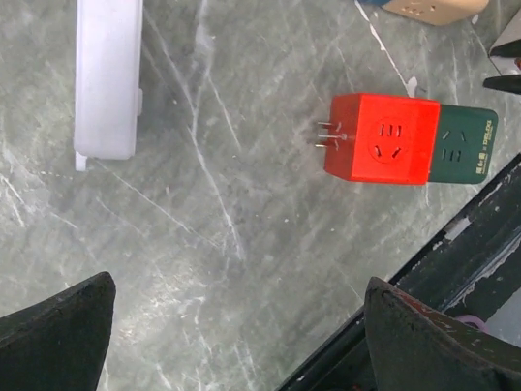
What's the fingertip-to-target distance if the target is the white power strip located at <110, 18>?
14.8 cm
